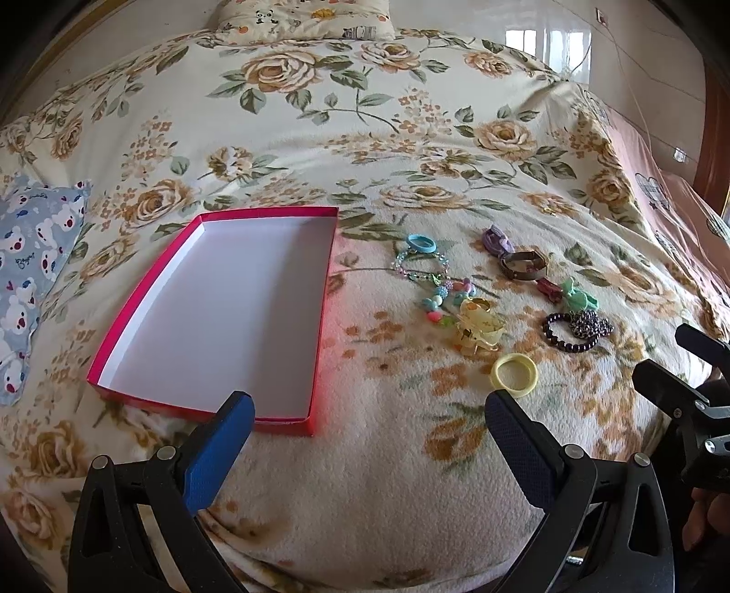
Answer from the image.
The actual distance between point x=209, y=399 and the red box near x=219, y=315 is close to nine centimetres.
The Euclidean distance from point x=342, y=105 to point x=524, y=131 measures forty-nine centimetres.
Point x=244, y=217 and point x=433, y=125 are fifty centimetres apart.
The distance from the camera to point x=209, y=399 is eighteen centimetres.
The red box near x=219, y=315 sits twenty-five centimetres from the camera.
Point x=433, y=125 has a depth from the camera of fifty-six centimetres.
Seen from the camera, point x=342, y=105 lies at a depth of fifty centimetres.
